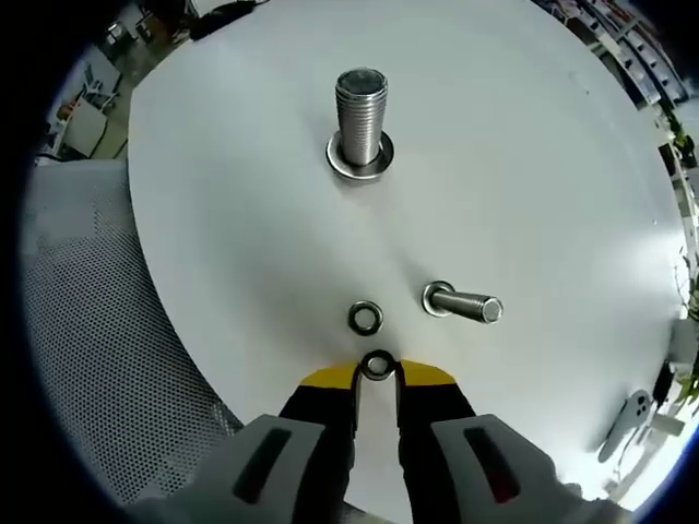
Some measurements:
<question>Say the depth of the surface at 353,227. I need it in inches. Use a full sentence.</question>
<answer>From where the picture was taken, the surface at 353,227 is about 5.2 in away.</answer>
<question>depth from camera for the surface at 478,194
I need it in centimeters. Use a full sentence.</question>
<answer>In camera coordinates, the surface at 478,194 has a depth of 13.5 cm.</answer>
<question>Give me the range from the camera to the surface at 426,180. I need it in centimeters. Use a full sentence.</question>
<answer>Along the camera's viewing axis, the surface at 426,180 is 13.5 cm out.</answer>
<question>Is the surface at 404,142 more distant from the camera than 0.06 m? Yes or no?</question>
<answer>Yes.</answer>
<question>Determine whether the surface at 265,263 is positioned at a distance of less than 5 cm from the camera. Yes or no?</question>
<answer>No.</answer>
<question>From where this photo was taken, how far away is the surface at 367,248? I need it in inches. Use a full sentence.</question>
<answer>In this image, the depth of the surface at 367,248 is roughly 5.1 in.</answer>
